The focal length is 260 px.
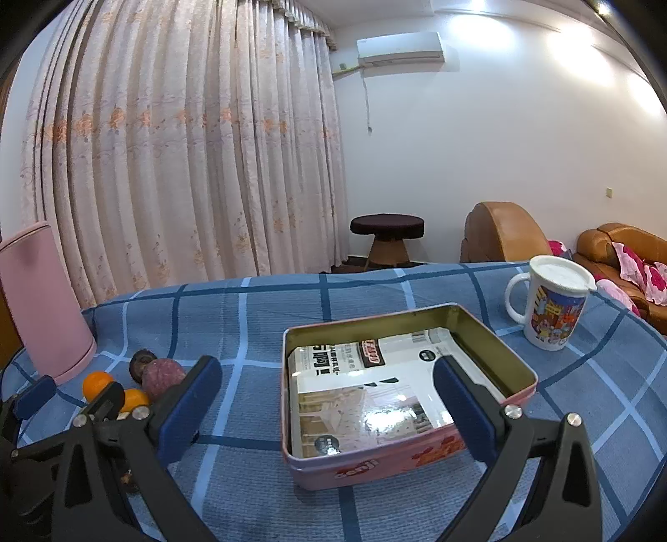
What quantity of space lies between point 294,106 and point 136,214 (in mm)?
1446

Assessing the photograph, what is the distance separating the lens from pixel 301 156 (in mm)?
1830

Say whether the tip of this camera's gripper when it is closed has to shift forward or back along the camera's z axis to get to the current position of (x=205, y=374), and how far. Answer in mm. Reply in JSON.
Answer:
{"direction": "back", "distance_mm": 40}

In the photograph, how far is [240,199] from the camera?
49.18 inches

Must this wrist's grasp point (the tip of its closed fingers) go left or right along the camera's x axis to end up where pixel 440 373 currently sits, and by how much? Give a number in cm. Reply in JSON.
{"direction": "right", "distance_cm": 4.8}

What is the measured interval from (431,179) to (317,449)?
2.444 m

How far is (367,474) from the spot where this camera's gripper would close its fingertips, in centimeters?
9.2

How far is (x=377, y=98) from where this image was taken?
194.1 centimetres

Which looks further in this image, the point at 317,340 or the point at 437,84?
the point at 437,84

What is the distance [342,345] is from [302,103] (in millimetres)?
2068

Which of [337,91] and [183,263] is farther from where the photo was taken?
[337,91]

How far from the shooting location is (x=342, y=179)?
2.321 m

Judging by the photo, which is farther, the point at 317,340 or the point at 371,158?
the point at 371,158

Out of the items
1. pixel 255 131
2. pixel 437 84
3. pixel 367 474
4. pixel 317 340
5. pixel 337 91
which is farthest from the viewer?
pixel 337 91

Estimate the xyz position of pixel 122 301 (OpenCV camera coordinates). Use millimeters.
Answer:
(-335, 26, 323)

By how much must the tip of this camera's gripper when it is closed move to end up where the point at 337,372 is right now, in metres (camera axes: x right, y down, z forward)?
(0.011, 0.052, 0.121)

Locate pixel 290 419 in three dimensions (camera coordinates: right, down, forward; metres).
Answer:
(-0.030, 0.115, 0.198)

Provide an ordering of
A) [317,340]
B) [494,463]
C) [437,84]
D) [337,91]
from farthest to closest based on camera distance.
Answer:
[337,91] → [437,84] → [317,340] → [494,463]

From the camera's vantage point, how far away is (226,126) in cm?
106.5

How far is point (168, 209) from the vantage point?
38.65 inches

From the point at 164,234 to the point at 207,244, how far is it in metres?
0.257

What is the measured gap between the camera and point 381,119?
2.027 metres

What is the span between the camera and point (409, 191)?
7.389ft

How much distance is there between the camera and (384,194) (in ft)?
7.766

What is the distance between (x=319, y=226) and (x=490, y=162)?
1.699 m

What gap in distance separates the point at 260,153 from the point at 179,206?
2.003 feet

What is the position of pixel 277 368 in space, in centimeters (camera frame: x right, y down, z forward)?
(-5.3, 9.1, 26.5)
